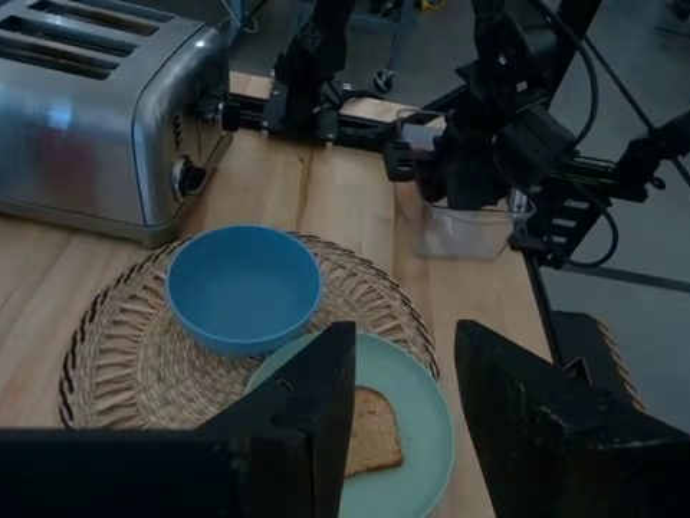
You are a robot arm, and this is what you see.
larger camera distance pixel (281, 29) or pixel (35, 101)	pixel (281, 29)
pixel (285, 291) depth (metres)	0.519
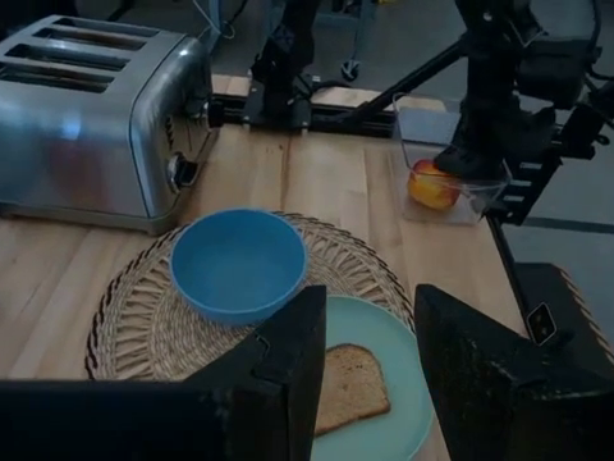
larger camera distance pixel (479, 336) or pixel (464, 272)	pixel (464, 272)
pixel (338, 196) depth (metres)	0.676
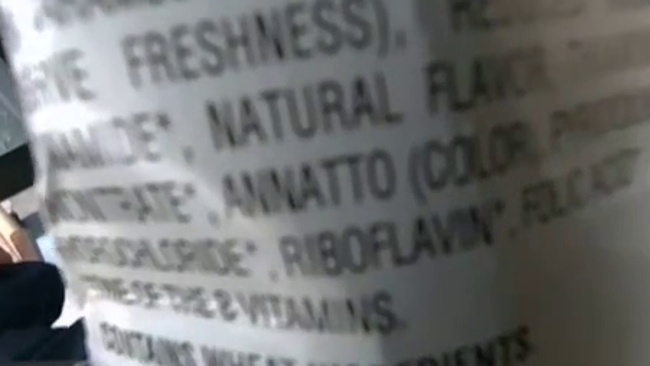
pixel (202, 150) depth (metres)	0.056
